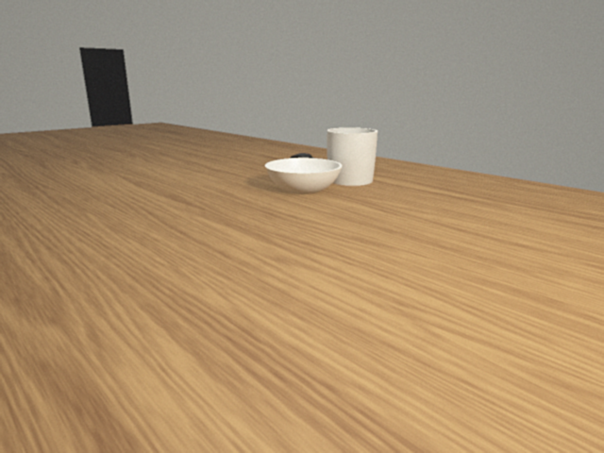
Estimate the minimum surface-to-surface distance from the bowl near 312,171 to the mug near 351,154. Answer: ~0.7 centimeters
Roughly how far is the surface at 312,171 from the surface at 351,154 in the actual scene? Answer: ~7.1 centimeters
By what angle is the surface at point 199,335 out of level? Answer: ~0°
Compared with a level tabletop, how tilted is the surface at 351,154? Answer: ~88°
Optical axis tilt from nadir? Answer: ~71°
